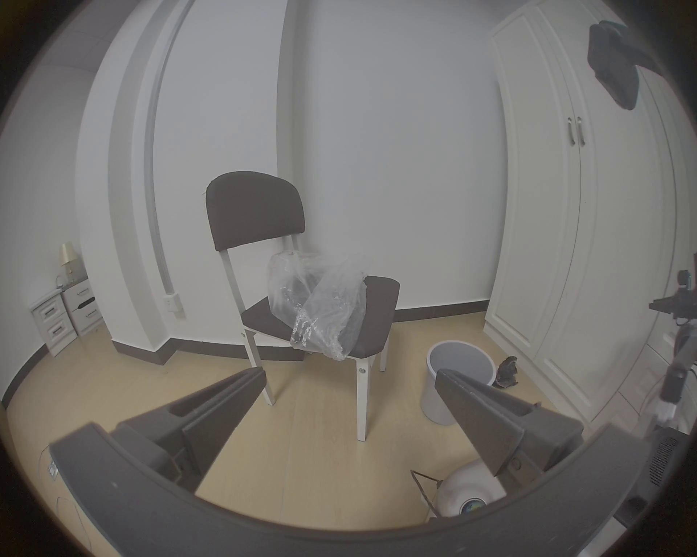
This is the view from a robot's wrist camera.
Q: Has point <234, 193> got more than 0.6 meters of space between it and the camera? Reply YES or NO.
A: NO
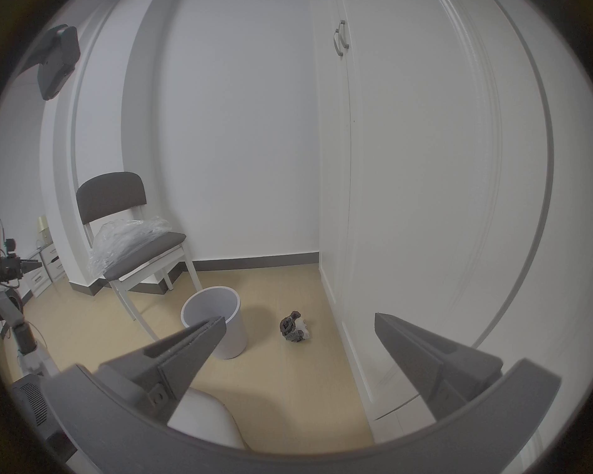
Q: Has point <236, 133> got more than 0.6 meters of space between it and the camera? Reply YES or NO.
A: YES
